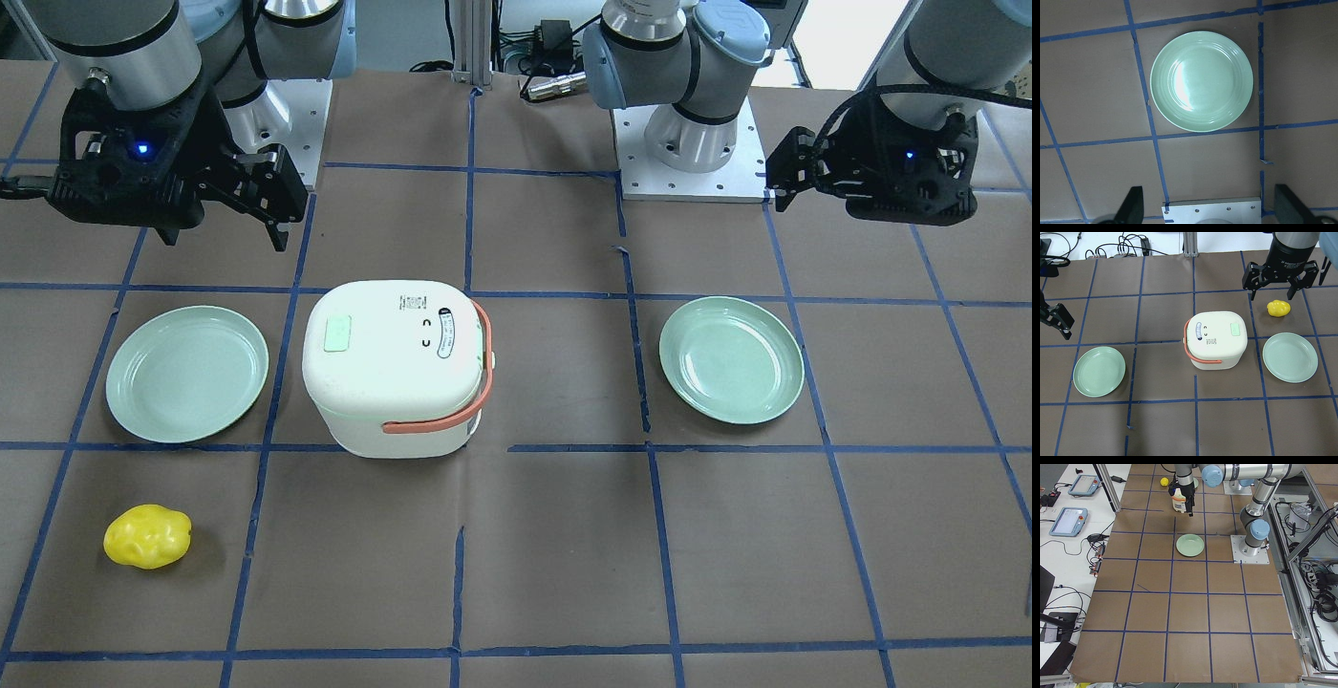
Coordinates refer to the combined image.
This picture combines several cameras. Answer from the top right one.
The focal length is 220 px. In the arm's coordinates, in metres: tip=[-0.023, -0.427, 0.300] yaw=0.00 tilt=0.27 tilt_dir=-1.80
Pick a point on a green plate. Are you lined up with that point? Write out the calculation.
Green plate: pixel (1202, 80)
Where the gripper would land: (1204, 87)
Gap right in the picture ≈ -0.005 m
Gap up in the picture ≈ 0.014 m
Picture right, in the arm's axes = (cos(yaw), sin(yaw)) = (cos(0.00), sin(0.00)) = (1.000, 0.000)
Picture up, in the arm's axes = (-sin(yaw), cos(yaw)) = (0.000, 1.000)
Move = gap right × picture right + gap up × picture up = -0.005 × (1.000, 0.000) + 0.014 × (0.000, 1.000) = (-0.005, 0.014) m
Goal = tip + move = (-0.023, -0.427) + (-0.005, 0.014) = (-0.028, -0.413) m
Length of the move = √((-0.005)² + 0.014²) = 0.015 m
Lined up (within 0.02 m)? 0.015 < 0.02, so yes
